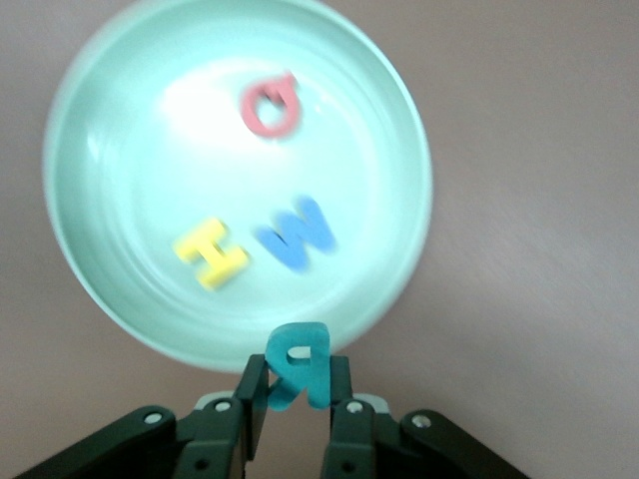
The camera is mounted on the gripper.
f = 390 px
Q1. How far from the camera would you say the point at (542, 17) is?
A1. About 222 millimeters

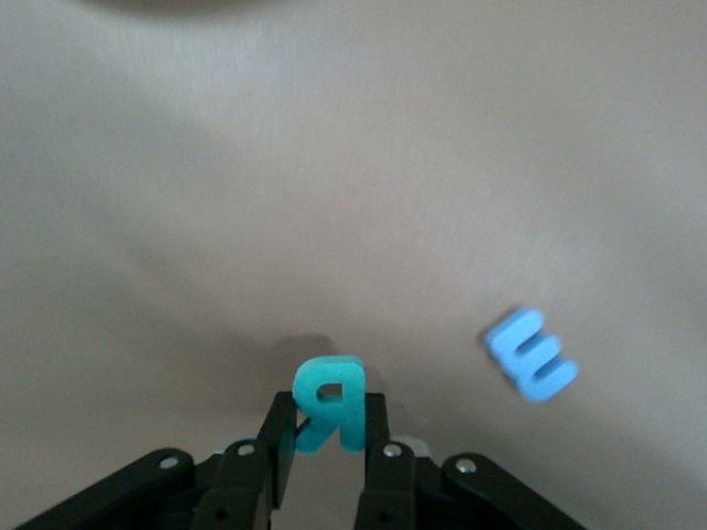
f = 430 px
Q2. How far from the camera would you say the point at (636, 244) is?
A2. About 179 millimeters

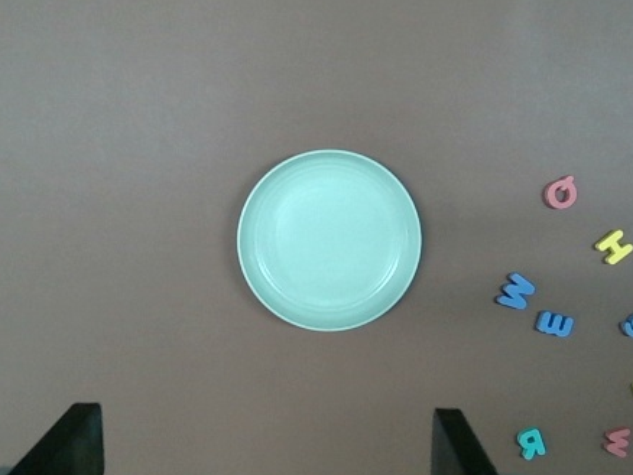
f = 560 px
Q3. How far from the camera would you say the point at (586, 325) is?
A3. About 658 millimeters

